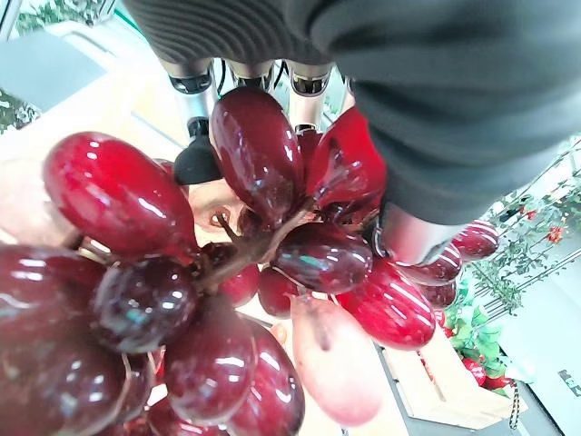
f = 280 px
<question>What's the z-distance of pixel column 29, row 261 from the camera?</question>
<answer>Approx. 0.070 m</answer>
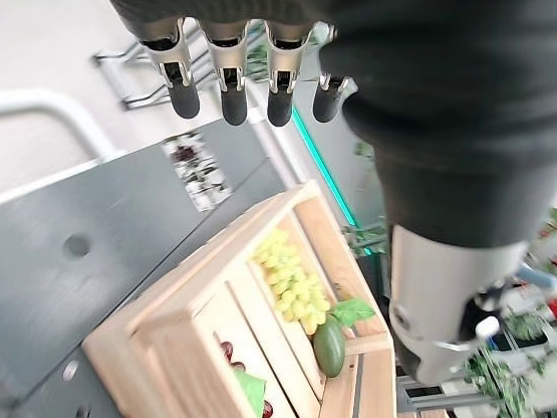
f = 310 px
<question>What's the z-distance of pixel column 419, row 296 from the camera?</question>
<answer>Approx. 0.089 m</answer>
